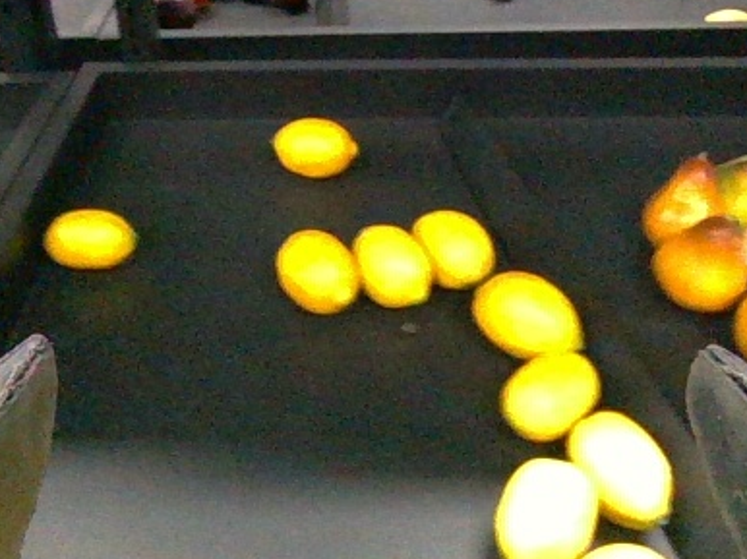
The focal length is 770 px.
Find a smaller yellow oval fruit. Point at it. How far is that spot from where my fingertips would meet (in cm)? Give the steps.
Where the fingertips would meet: pixel (369, 370), depth ≈ 10.0 cm
Smaller yellow oval fruit: pixel (314, 147), depth ≈ 86.7 cm
Ahead = object depth − fingertip depth = 86.7 − 10.0 = 76.7 cm
Right of the fingertips ≈ -0.1 cm
Down from the fingertips ≈ -7.8 cm
Total distance = √(ahead² + right² + down²) = √(76.7² + (-0.1)² + (-7.8)²) = 77.1 cm
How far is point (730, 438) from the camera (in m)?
0.092
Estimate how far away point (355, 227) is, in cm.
81.8
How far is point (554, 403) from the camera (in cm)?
56.3
